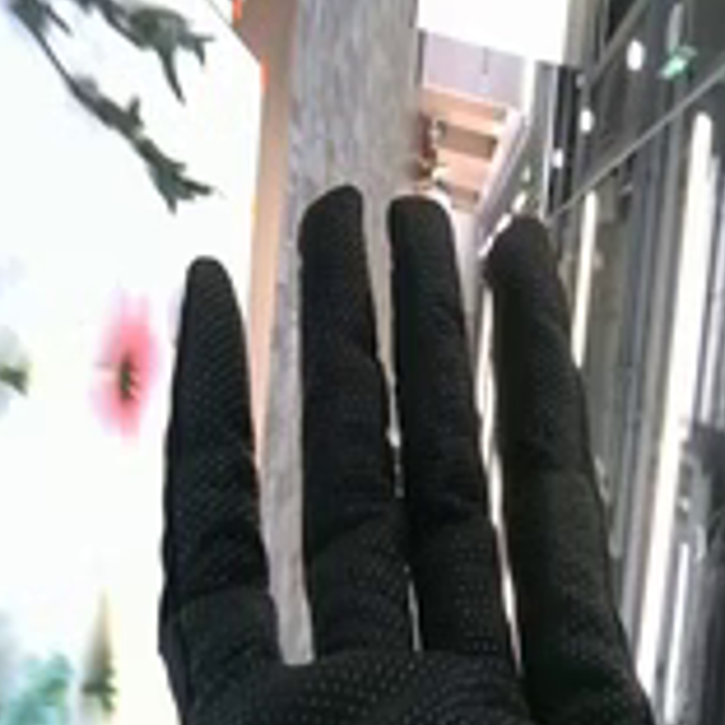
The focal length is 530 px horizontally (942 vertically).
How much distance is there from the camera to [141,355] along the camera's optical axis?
294 millimetres

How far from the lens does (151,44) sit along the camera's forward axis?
28.6cm

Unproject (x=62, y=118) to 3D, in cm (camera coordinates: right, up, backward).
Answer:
(-12.2, 5.7, -23.0)

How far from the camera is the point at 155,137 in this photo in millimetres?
296

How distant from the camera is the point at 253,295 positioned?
444 mm

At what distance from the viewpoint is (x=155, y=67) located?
0.958ft

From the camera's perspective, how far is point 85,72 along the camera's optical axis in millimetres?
242

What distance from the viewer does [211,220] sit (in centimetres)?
36.5

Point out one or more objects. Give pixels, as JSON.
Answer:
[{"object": "pink flower", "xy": [127, 364]}]

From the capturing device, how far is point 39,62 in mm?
218
